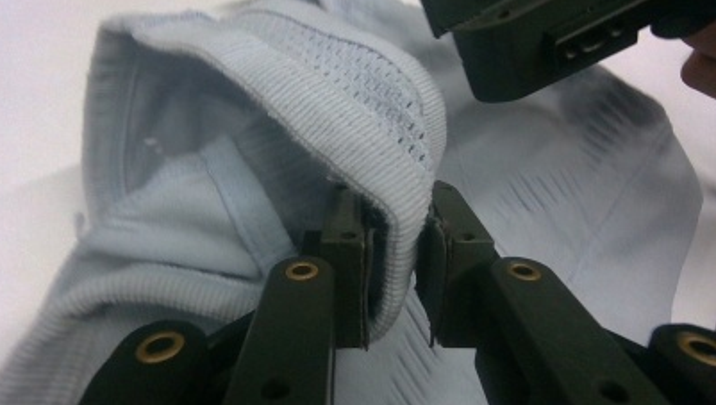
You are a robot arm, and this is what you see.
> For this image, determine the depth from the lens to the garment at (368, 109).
87 mm
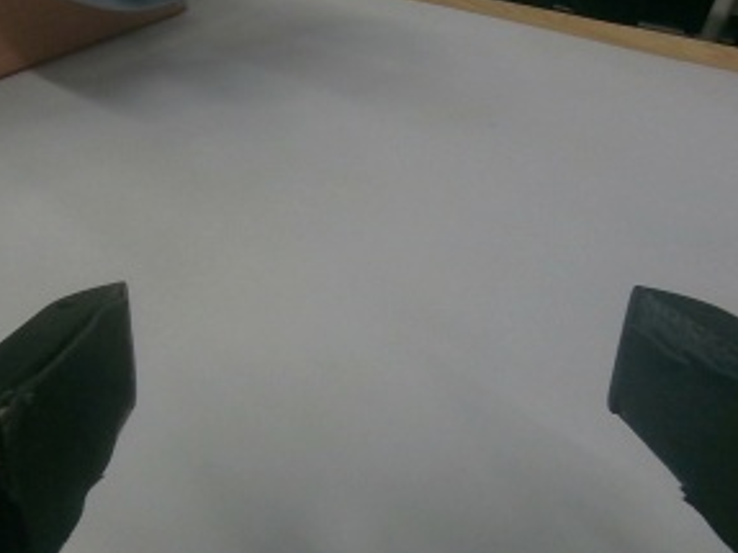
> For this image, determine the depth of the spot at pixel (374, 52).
398 mm
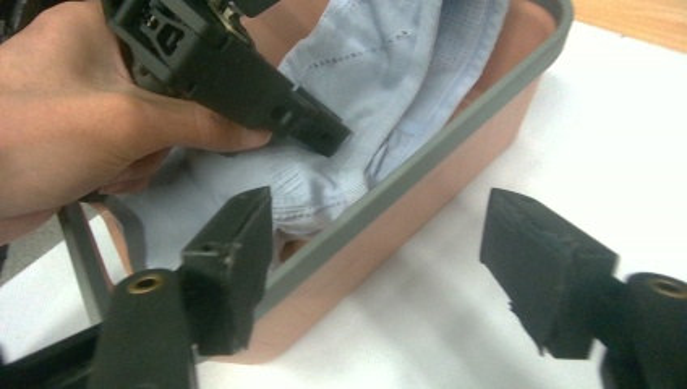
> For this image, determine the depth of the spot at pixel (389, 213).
160 mm
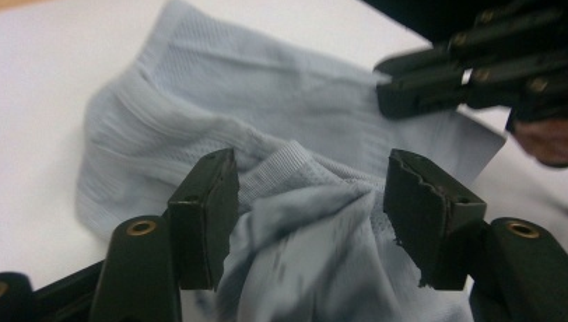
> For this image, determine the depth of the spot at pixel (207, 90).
171 mm
